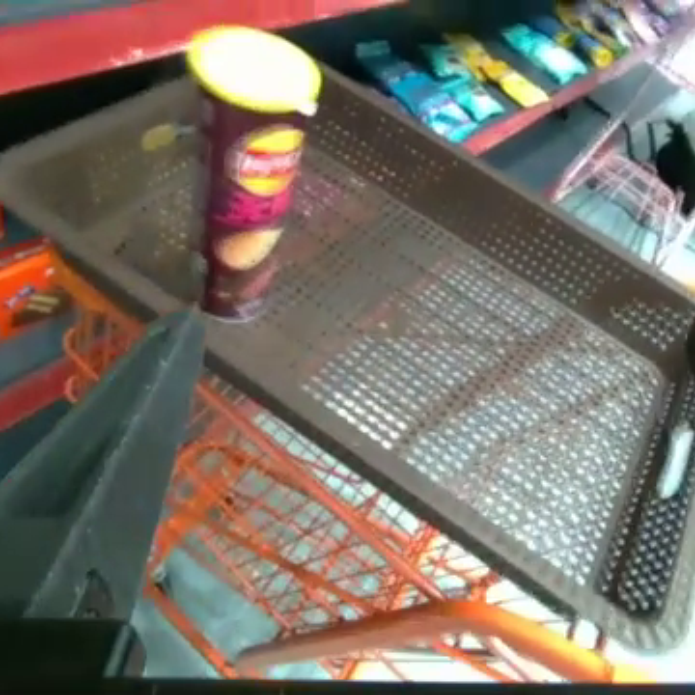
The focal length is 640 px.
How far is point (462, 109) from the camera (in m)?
1.218
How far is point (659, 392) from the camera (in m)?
0.583
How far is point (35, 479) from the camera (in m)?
0.079
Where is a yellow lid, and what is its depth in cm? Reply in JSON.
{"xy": [251, 68], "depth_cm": 35.3}
